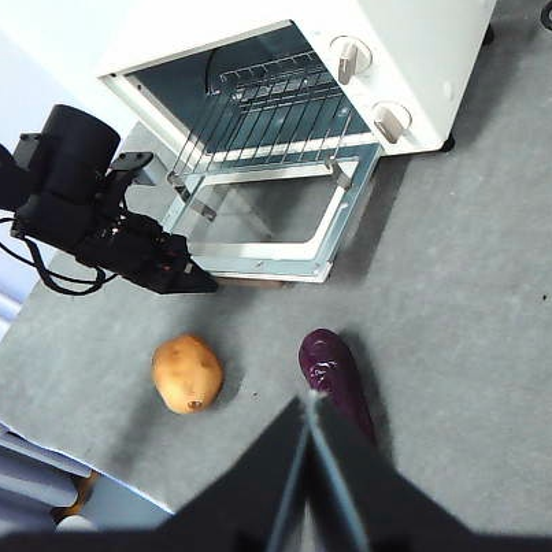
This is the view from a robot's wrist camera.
(1) Can I get the width of the potato, in cm? Answer in a sentence.
Solution: To fit around the potato, the fingers should spread 6.5 centimetres.
(2) For this image, determine the depth of the potato. Measure in cm. Tell me briefly.
Solution: The potato appears at a camera distance of 59.1 centimetres.
(3) How much distance separates the camera from the table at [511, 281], in cm? Answer in a sentence.
Solution: The estimated depth of the table from the camera is 49.9 centimetres.
